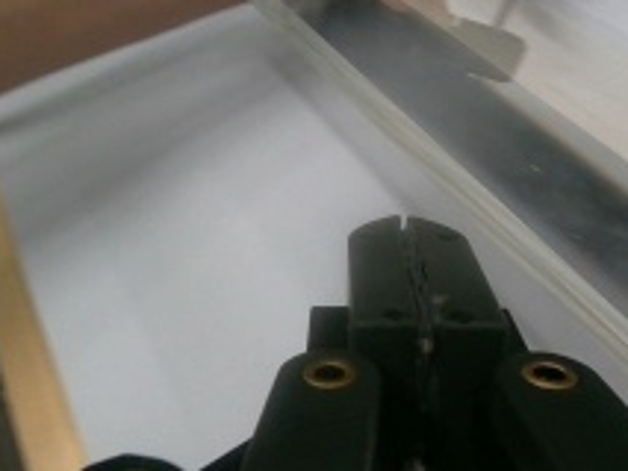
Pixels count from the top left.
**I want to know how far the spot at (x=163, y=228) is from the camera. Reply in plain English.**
0.31 m.

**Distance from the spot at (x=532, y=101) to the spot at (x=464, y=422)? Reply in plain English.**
It comes to 0.26 m.

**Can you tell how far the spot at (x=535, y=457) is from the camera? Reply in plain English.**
Around 0.06 m.

